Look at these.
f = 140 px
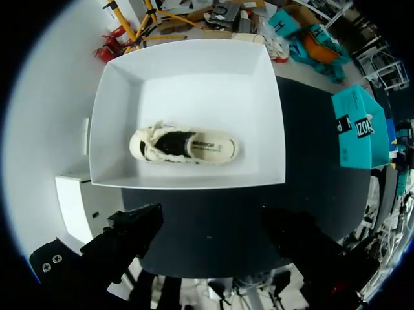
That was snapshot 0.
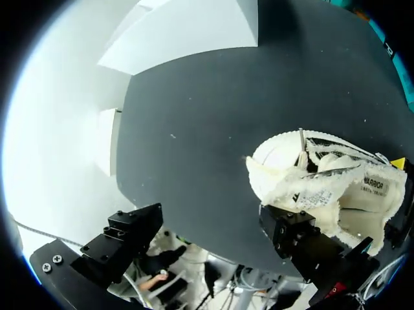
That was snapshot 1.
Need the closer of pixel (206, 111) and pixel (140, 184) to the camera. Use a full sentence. Out of pixel (206, 111) and pixel (140, 184), closest to the camera is pixel (206, 111).
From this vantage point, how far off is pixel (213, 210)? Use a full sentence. The distance from the camera to pixel (213, 210) comes out to 21.5 cm.
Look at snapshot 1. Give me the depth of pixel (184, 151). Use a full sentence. Pixel (184, 151) lies at roughly 23.4 cm from the camera.
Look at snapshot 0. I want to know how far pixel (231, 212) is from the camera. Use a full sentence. The depth at pixel (231, 212) is 34.6 cm.
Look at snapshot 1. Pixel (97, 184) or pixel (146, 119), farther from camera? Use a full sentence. Looking at pixel (97, 184) and pixel (146, 119), the one further back is pixel (97, 184).
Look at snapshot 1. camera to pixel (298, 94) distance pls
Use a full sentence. The camera sees pixel (298, 94) at a depth of 14.5 cm.
